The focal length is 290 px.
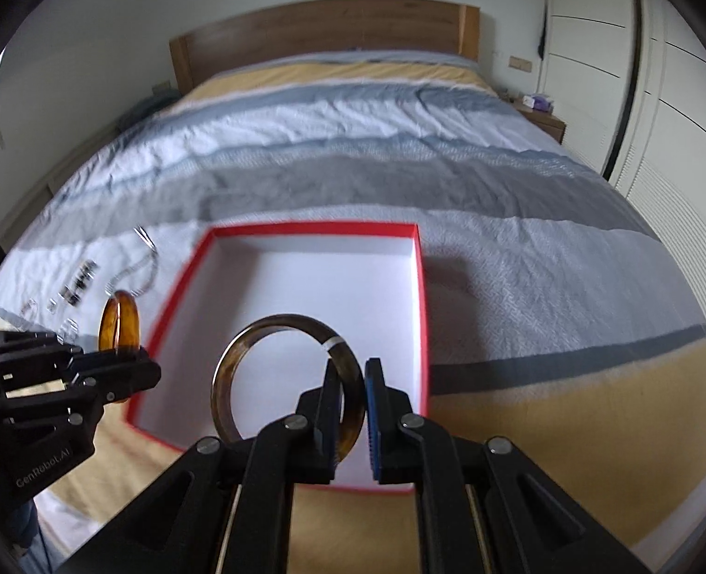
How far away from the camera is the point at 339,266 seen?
0.263 metres

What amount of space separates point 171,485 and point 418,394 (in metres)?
0.161

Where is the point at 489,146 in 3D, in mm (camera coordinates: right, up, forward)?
(267, 276, 462)

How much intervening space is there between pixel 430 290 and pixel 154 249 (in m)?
0.337

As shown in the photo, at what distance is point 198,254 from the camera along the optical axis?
0.245 metres

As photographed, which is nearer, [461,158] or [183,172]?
[461,158]

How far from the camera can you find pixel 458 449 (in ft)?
0.215

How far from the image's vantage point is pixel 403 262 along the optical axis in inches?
10.24

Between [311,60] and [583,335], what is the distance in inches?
57.27

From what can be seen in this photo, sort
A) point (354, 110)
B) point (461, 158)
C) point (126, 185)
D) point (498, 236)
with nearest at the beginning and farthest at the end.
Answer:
point (498, 236), point (461, 158), point (126, 185), point (354, 110)

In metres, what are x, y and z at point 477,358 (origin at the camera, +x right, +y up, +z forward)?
(0.094, -0.054, 0.196)

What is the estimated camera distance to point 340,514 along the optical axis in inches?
5.25

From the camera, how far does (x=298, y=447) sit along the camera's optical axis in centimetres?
6.9

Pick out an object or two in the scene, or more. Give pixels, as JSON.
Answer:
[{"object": "amber bangle", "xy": [119, 320]}, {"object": "wooden headboard", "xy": [320, 29]}, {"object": "darker brown bangle", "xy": [246, 346]}]

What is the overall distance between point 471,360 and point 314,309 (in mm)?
133

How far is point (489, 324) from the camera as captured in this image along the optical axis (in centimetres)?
21.3

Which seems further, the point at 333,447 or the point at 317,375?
the point at 317,375

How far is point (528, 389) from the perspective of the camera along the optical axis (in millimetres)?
174
